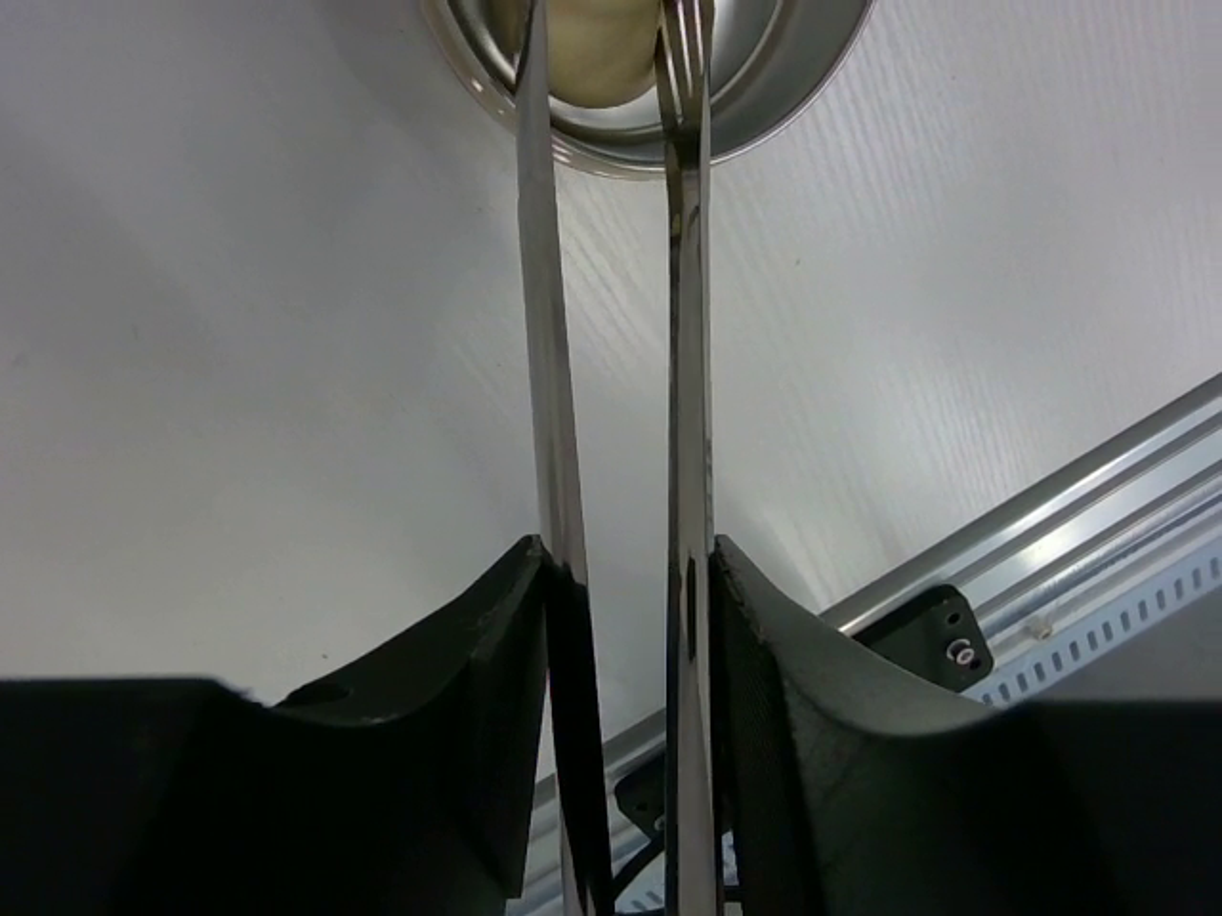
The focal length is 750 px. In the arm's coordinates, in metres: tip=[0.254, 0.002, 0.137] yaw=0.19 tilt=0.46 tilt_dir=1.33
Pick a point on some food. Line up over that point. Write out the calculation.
Food: at (600, 39)
Spot straight below the gripper: (555, 361)
Error right in the picture: about 0.012 m
Error up in the picture: about 0.096 m
Picture right, in the arm's axes = (cos(yaw), sin(yaw)) = (cos(0.19), sin(0.19)) = (0.982, 0.189)
Picture up, in the arm's axes = (-sin(yaw), cos(yaw)) = (-0.189, 0.982)
Move = error right * picture right + error up * picture up = 0.012 * (0.982, 0.189) + 0.096 * (-0.189, 0.982) = (-0.006, 0.097) m
New position = tip + move = (0.254, 0.002) + (-0.006, 0.097) = (0.248, 0.099) m
Distance to move = sqrt((-0.006)^2 + 0.097^2) = 0.097 m
Lined up before moving (within 0.02 m)? 0.097 >= 0.02, so no
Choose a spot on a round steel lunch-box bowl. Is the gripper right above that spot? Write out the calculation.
Round steel lunch-box bowl: at (778, 48)
Spot straight below the gripper: (555, 361)
Error right in the picture: about 0.067 m
Error up in the picture: about 0.095 m
Picture right, in the arm's axes = (cos(yaw), sin(yaw)) = (cos(0.19), sin(0.19)) = (0.982, 0.189)
Picture up, in the arm's axes = (-sin(yaw), cos(yaw)) = (-0.189, 0.982)
Move = error right * picture right + error up * picture up = 0.067 * (0.982, 0.189) + 0.095 * (-0.189, 0.982) = (0.048, 0.106) m
New position = tip + move = (0.254, 0.002) + (0.048, 0.106) = (0.302, 0.108) m
Distance to move = sqrt(0.048^2 + 0.106^2) = 0.116 m
Lined up (within 0.02 m)? 0.116 >= 0.02, so no
